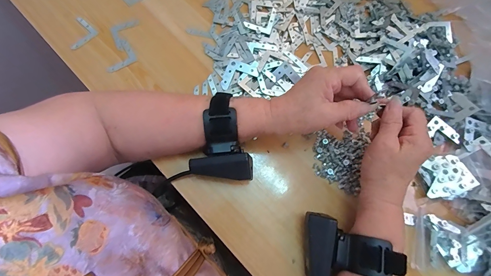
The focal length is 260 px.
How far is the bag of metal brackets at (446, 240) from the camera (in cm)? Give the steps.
Edge pixels: (414, 258), (486, 258)
Physical size ≈ 8.4 cm
Size in pixels = 486 − 414 = 72 px
Distance from the camera = focal length × physical size / size in pixels = 260 × 8.4 / 72 = 30.3 cm
